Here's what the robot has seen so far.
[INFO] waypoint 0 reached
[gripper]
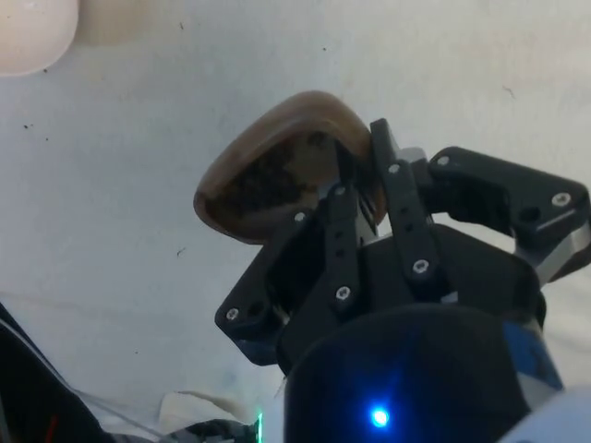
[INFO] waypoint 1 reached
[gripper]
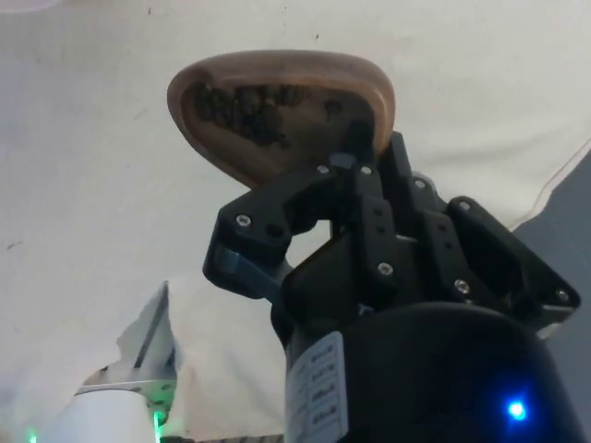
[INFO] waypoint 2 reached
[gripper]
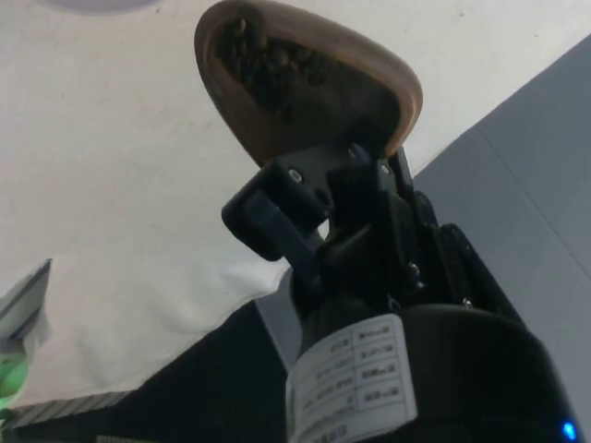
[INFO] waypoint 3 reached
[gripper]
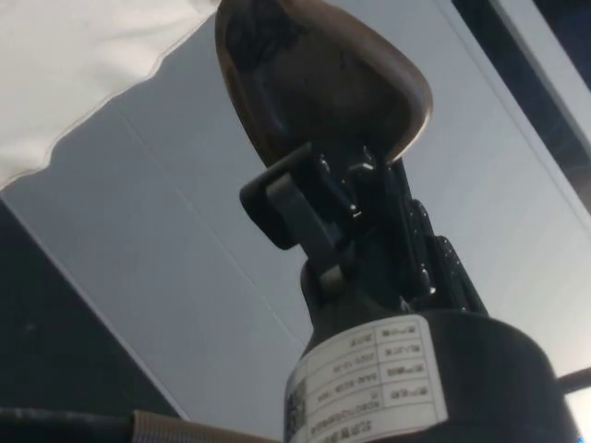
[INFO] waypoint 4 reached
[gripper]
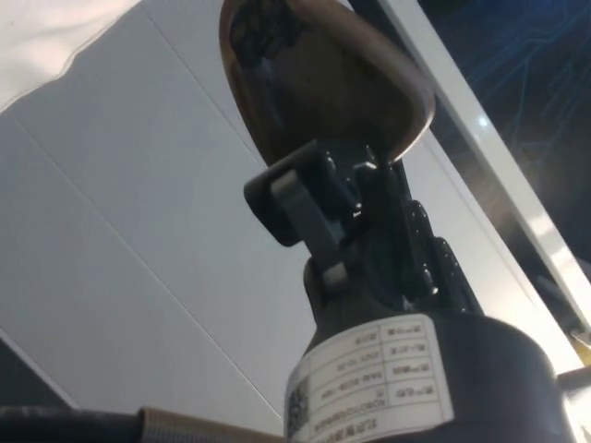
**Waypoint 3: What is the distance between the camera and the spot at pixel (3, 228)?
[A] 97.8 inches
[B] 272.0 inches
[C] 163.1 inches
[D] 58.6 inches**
D

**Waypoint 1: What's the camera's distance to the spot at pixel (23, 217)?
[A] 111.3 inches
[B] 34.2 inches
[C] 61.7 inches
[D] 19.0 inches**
D

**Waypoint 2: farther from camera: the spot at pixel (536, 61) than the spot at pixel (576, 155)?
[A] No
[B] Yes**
A

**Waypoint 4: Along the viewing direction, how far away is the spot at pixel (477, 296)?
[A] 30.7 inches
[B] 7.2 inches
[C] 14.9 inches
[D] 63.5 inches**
D

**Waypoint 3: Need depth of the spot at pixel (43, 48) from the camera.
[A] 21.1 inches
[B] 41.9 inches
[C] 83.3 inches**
A

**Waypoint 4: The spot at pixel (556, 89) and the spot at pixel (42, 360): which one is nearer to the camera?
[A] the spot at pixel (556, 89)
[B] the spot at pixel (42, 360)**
B

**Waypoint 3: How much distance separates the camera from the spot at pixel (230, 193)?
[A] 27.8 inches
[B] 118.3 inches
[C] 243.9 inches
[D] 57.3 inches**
D

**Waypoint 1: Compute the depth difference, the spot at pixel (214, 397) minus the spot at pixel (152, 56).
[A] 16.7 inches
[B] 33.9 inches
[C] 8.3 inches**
A

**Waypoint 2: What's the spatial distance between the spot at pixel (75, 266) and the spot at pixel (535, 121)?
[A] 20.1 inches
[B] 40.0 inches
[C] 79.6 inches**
B

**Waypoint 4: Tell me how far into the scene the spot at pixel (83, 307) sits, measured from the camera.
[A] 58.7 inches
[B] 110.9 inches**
A

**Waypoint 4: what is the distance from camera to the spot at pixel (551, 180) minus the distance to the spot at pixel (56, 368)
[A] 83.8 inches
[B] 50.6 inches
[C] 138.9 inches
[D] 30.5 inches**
B

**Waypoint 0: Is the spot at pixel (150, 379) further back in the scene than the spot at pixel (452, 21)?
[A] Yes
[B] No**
A

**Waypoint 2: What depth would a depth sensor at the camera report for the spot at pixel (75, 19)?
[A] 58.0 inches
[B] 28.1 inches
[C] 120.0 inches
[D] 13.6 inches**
D

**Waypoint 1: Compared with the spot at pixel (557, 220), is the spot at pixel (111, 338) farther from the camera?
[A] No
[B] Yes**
A

